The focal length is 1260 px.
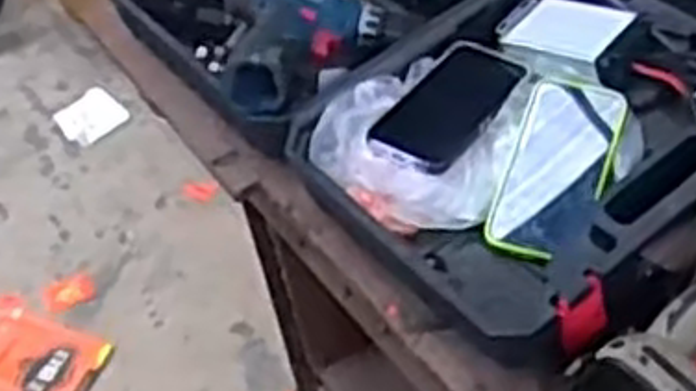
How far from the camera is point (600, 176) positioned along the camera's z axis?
921 millimetres

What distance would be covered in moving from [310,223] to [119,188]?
3.628 feet

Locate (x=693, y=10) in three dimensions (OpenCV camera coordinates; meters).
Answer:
(0.284, -0.152, 1.024)

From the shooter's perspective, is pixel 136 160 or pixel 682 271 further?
pixel 136 160

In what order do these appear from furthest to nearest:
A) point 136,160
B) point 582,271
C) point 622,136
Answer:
point 136,160 → point 622,136 → point 582,271

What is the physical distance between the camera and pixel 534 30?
1.03 metres

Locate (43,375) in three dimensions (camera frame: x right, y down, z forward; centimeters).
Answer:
(-43.0, 25.5, 182.4)

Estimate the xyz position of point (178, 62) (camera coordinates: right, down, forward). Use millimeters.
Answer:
(-151, -119, 1147)

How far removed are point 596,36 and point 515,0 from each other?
9.5cm

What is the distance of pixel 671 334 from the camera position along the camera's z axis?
31.59 inches

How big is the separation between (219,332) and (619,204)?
41.21 inches

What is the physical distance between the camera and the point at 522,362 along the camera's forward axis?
34.87 inches

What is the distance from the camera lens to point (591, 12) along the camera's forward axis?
1.01 m

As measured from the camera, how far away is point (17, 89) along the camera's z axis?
2240mm

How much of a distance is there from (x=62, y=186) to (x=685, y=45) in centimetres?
132.1

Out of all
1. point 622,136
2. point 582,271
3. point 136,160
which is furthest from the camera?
point 136,160

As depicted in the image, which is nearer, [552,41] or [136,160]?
[552,41]

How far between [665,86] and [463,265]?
0.702 feet

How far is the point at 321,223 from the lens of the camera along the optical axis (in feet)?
3.31

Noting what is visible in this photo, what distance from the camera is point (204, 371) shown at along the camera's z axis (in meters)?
1.80

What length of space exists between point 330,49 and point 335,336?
519 millimetres

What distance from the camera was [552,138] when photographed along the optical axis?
0.96m
